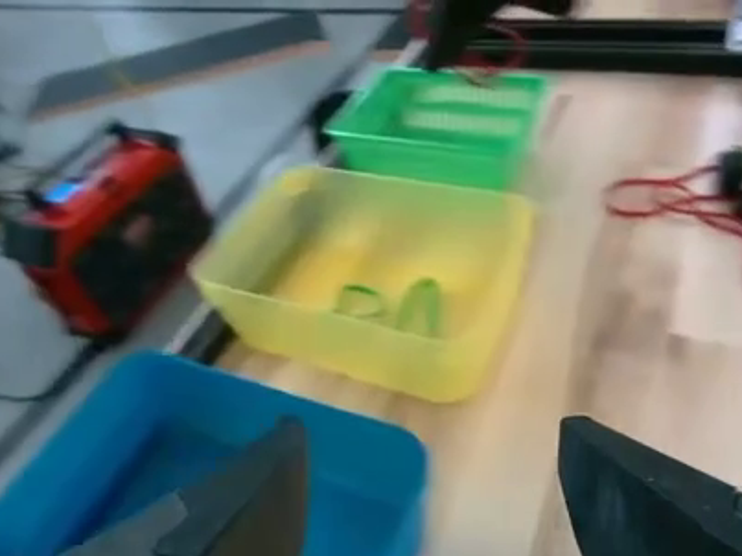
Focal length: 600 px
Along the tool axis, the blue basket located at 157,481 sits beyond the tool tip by 19.8 centimetres.
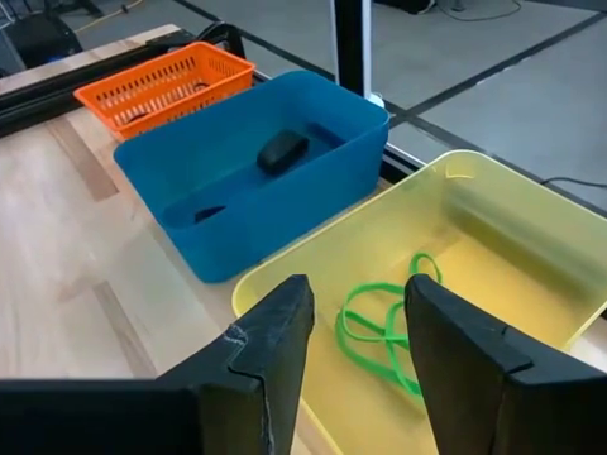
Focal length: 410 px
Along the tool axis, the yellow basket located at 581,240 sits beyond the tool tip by 11.9 centimetres.
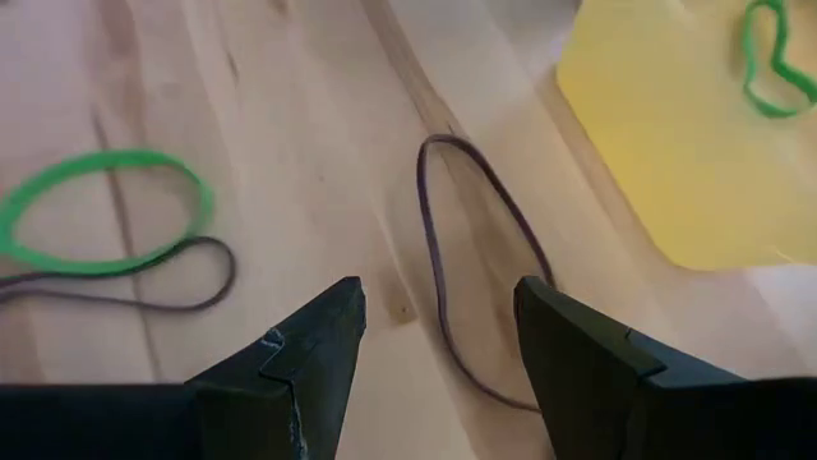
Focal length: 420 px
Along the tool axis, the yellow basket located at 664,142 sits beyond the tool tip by 4.4 centimetres.
